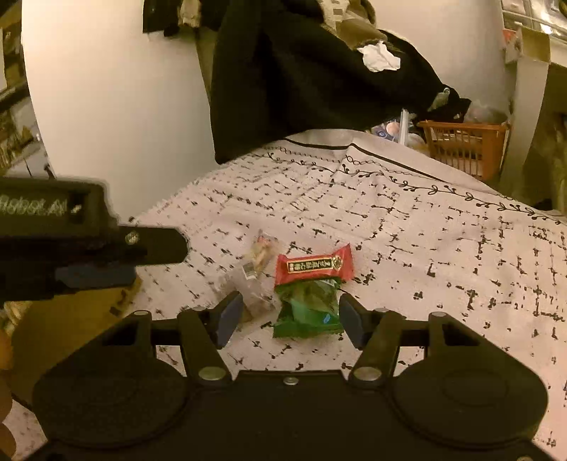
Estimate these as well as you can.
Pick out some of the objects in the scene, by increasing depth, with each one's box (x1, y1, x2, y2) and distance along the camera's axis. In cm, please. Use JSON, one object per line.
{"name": "green snack packet", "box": [274, 245, 353, 338], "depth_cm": 19.7}
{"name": "clear plastic packet", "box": [213, 229, 279, 323], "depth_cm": 21.1}
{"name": "red candy wrapper", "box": [275, 244, 354, 286], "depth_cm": 22.2}
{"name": "orange plastic basket", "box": [418, 121, 509, 182], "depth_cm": 29.5}
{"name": "black jacket", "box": [202, 0, 470, 163], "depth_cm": 38.5}
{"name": "white crumpled tissue", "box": [358, 41, 401, 72], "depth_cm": 41.5}

